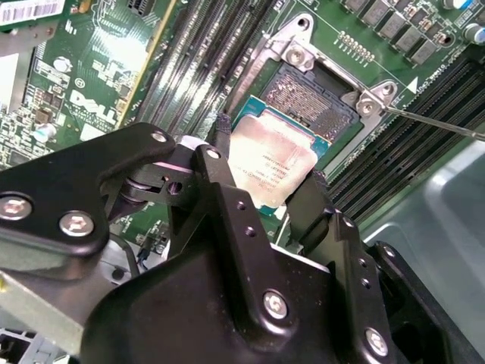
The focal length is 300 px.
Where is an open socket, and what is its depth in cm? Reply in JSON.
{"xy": [314, 98], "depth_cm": 15.8}
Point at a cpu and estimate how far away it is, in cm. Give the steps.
Position in the image: (273, 155)
Opposite edges: (231, 134), (301, 181)
Span in the image = √((301 − 231)² + (181 − 134)²) = 84 px
Actual span ≈ 4.2 cm
Distance from the camera = focal length × actual span ÷ span in the image = 300 × 4.2 ÷ 84 = 15.0 cm
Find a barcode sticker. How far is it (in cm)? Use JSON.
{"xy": [29, 12], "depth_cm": 10.0}
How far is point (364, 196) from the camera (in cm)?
19.3
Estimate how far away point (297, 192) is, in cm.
15.2
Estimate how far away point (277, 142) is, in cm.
13.9
